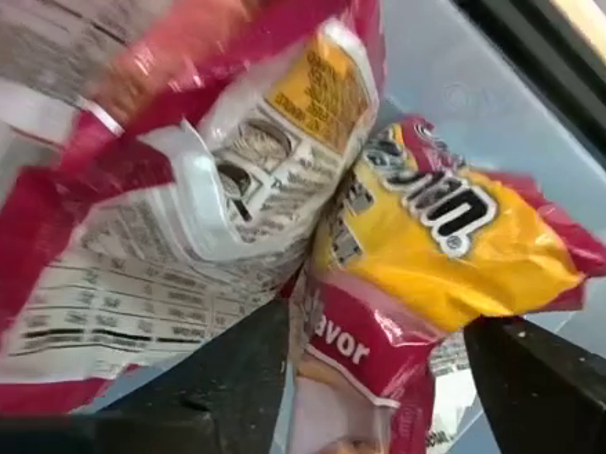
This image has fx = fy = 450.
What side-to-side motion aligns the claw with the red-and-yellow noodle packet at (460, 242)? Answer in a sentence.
Measured left/right from the fingertips, the red-and-yellow noodle packet at (460, 242) sits 0.5 in right.
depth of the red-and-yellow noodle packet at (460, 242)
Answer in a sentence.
In camera coordinates, the red-and-yellow noodle packet at (460, 242) has a depth of 3.7 in.
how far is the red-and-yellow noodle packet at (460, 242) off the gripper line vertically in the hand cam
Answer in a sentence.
In the gripper's frame, the red-and-yellow noodle packet at (460, 242)'s up/down displacement from the approach line is 0.9 in up.
